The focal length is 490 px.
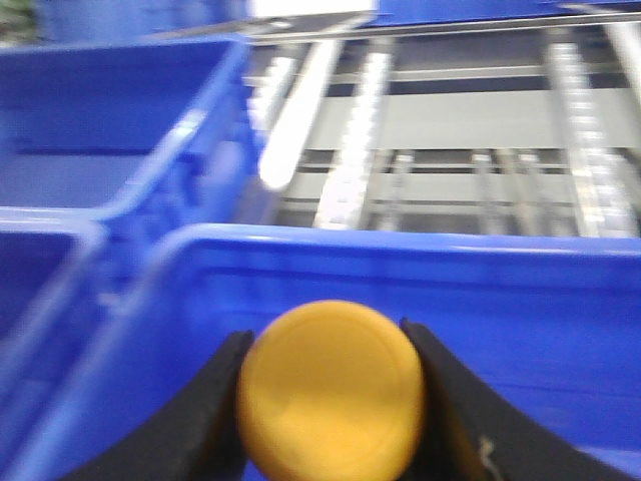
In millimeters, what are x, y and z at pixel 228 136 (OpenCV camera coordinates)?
(-97, -101, 541)

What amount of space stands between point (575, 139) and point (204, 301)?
51.6 centimetres

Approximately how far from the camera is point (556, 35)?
0.848 meters

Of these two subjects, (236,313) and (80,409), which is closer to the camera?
(80,409)

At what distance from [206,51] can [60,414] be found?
1.523 ft

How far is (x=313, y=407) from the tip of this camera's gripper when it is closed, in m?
0.023

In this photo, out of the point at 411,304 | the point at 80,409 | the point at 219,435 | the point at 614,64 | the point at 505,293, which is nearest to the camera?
the point at 219,435

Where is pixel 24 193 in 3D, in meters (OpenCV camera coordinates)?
(-0.397, -0.048, 0.674)

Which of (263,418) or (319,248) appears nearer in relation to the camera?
(263,418)

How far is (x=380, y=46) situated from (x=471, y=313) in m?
0.696

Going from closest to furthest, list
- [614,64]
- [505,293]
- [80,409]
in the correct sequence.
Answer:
[80,409] → [505,293] → [614,64]

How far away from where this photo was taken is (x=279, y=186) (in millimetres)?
618

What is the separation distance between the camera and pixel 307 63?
3.076 feet

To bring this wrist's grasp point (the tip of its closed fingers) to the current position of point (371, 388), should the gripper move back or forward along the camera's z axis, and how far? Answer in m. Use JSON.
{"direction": "back", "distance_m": 0.022}

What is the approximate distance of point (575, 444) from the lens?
361 millimetres

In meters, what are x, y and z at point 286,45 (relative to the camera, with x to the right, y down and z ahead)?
(-0.059, -0.352, 0.951)

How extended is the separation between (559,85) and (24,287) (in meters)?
0.745

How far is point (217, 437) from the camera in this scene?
0.080 m

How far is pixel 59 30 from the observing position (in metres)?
1.424

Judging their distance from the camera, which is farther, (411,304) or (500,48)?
(500,48)

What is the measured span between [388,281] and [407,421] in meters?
0.240

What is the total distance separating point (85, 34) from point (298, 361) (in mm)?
1577

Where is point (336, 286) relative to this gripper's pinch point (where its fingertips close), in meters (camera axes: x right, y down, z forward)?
(0.010, 0.008, 0.225)

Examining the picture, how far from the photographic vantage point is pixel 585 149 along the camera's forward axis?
1.994 ft

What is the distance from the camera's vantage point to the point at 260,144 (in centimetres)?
64.4

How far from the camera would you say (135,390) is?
0.291 m

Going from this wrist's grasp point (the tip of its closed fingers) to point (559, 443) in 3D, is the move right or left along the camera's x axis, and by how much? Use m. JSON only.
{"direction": "right", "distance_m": 0.030}
